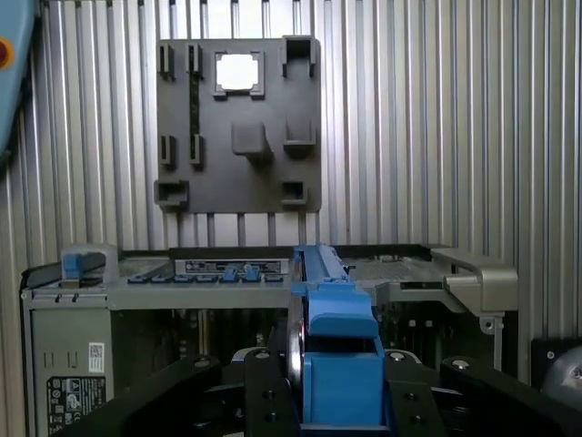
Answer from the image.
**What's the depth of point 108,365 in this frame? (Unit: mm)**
The depth of point 108,365 is 300mm.

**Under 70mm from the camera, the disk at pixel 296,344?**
no

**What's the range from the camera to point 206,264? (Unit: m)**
Looking through the camera, point 206,264 is about 0.442m away.

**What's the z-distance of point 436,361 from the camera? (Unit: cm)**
The z-distance from the camera to point 436,361 is 44.3cm.

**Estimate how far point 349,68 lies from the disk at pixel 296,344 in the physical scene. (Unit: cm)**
The vector from the disk at pixel 296,344 to point 349,68 has a length of 42.3cm.

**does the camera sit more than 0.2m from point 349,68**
yes

